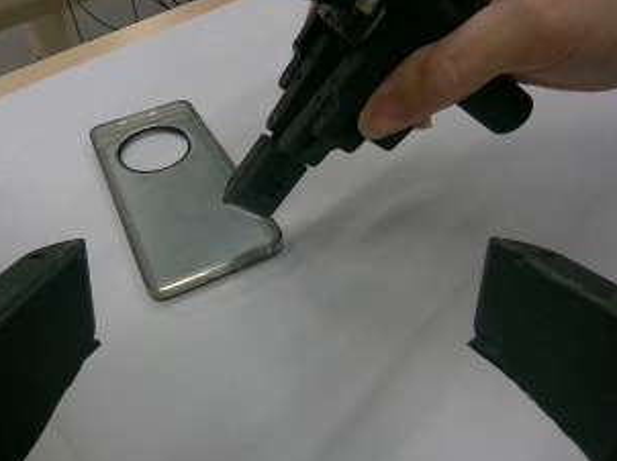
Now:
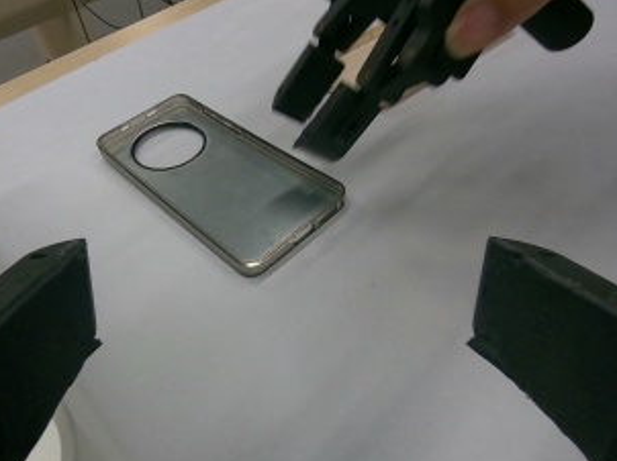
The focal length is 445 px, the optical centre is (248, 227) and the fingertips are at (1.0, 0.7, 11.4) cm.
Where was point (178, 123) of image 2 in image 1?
[172, 128]
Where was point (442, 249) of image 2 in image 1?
[394, 276]
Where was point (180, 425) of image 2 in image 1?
[138, 431]
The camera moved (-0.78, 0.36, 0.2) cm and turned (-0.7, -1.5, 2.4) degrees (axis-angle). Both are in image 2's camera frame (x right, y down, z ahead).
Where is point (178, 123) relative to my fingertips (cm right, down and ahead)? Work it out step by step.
In image 1: (172, 128)
Lens distortion: small
Corrected for the turn = (172, 128) rotated by (0.7, 1.5, -2.4) degrees = (180, 126)
Parallax in y = 126 - 123 = 3 px, too small to triangulate
Depth by eye ~ 33.4 cm
Right of the camera = (x - centre x) * depth / focal length = (178 - 248) * 33.4 / 445 = -5.3 cm
Down from the camera = (y - centre y) * depth / focal length = (123 - 227) * 33.4 / 445 = -7.8 cm
Offset = (right, down, depth) - fingertips = (-5.3, -7.8, 33.4) - (1.0, 0.7, 11.4) = (-6.3, -8.5, 22.0) cm
Between the fingers? no
